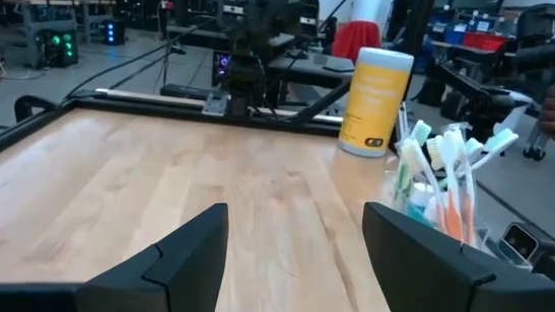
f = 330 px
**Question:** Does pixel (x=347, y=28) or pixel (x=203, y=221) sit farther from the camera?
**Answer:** Pixel (x=347, y=28)

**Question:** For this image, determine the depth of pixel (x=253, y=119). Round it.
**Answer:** About 76 centimetres

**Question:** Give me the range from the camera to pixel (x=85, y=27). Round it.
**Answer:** About 504 centimetres

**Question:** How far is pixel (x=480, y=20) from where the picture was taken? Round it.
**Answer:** About 517 centimetres

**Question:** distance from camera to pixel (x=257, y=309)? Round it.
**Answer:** About 31 centimetres

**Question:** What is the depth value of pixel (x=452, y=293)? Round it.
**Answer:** About 7 centimetres

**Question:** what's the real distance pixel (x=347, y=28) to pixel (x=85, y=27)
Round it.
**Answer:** About 423 centimetres

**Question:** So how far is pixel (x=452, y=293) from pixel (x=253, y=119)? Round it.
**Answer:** About 71 centimetres

